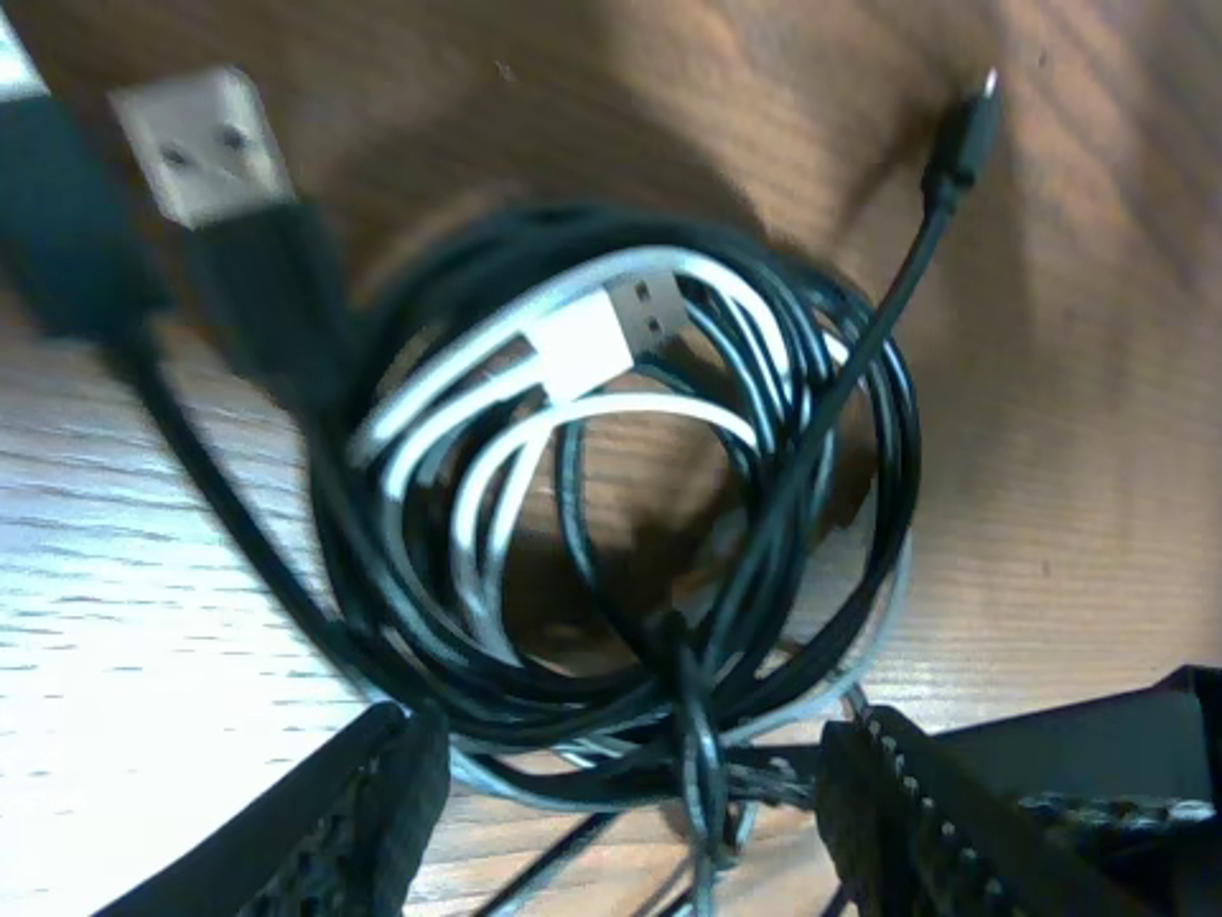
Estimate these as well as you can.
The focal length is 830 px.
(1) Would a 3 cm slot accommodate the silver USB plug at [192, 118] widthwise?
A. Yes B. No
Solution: A
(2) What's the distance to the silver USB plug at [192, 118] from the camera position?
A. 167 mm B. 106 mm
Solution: B
